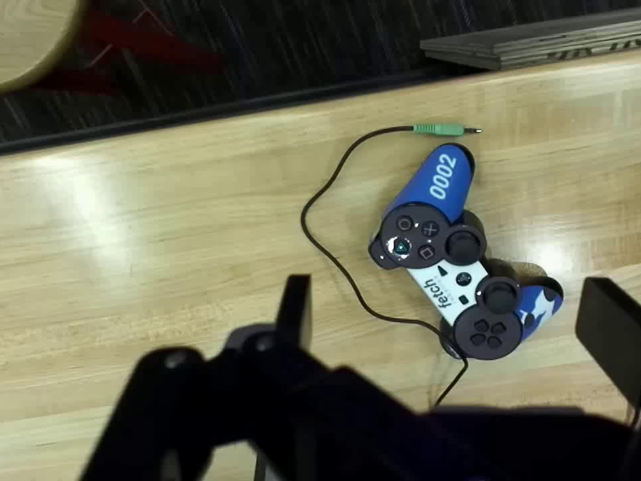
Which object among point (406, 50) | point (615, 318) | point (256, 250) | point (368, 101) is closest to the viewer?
point (615, 318)

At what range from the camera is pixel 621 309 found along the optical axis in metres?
0.128

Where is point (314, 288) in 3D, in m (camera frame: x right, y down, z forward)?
(-0.005, 0.037, 0.380)

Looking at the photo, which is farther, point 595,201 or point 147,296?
point 147,296

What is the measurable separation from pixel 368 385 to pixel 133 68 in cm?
119.6

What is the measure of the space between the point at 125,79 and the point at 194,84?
0.154 meters

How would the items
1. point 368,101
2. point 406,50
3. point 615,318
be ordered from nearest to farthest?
point 615,318
point 368,101
point 406,50

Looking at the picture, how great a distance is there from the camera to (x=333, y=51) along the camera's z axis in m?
1.106

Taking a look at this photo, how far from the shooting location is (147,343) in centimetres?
40.3

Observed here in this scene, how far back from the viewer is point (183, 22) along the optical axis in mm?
1095

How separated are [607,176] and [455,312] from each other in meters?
0.151

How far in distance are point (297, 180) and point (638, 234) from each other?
26.0 centimetres

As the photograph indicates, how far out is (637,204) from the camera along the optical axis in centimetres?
34.8

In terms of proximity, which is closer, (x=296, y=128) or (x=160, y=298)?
(x=296, y=128)

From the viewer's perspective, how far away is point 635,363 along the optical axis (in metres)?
0.123

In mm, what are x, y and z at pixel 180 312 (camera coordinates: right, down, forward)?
(-109, 57, 393)

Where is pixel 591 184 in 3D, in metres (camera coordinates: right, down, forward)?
(0.198, -0.041, 0.345)

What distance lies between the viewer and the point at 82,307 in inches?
15.65

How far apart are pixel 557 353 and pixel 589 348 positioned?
0.888 feet

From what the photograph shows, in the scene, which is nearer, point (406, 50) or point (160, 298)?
point (160, 298)

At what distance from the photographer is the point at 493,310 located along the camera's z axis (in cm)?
32.3

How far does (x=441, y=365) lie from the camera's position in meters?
0.394

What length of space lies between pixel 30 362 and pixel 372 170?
31.5cm
